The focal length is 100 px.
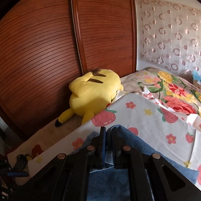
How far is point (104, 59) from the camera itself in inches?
30.86

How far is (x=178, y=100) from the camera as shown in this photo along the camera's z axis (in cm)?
69.0

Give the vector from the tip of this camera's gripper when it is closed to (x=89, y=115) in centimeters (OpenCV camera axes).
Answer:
(-6.9, 3.8, 38.4)

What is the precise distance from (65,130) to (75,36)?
0.634 metres

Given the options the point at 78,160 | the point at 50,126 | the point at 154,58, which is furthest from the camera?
the point at 154,58

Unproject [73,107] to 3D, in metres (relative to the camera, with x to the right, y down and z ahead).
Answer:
(-0.161, 0.037, 0.546)

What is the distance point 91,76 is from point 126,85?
0.361 m

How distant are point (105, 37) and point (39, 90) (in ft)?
2.104

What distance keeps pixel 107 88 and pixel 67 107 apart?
39.3cm

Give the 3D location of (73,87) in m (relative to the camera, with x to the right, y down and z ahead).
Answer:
(-0.163, -0.081, 0.566)

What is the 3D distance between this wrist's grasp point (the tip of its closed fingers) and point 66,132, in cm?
52.6

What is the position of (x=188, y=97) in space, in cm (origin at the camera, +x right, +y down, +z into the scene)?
(90.0, -5.3, 69.1)

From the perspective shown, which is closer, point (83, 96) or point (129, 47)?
point (83, 96)

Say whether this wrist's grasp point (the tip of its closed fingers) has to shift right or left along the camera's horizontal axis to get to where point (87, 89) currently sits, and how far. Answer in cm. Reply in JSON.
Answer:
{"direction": "left", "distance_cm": 8.6}

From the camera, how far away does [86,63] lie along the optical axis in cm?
68.4

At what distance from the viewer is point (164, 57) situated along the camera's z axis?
1.419 meters

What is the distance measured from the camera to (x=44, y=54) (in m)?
0.487

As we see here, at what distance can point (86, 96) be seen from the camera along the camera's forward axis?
20.88 inches

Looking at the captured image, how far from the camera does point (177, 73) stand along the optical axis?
1.357 m

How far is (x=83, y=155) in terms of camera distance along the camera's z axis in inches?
2.66

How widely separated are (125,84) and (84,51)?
1.551 ft

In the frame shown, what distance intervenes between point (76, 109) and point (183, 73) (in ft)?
6.211

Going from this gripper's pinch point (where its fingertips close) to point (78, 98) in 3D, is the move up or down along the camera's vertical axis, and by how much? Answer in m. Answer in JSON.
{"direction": "up", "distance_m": 0.057}

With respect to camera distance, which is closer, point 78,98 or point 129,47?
point 78,98

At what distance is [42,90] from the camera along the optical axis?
1.913 ft

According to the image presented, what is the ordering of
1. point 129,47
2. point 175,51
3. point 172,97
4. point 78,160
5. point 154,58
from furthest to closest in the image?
point 154,58 → point 175,51 → point 129,47 → point 172,97 → point 78,160

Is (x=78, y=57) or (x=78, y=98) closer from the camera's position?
(x=78, y=98)
